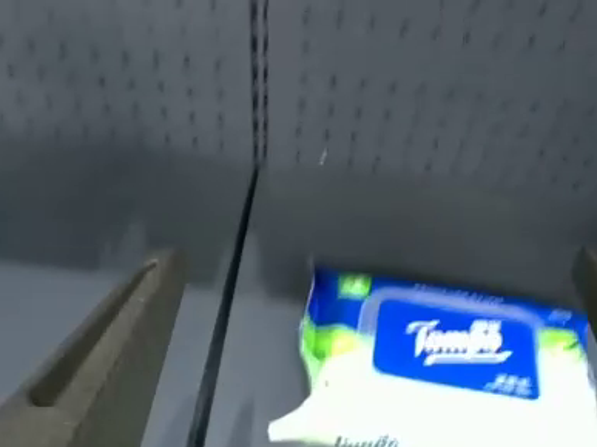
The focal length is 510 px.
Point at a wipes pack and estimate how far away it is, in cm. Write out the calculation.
Location: (449, 370)
Edges: (301, 352), (595, 406)
Size in pixels = sqrt((595 - 301)**2 + (406 - 352)**2) = 299 px
Physical size ~ 17.4 cm
Distance from the camera = focal length * physical size / size in pixels = 510 * 17.4 / 299 = 29.7 cm
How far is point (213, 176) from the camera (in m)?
0.46
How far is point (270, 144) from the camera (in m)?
0.47
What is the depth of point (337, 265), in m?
0.40
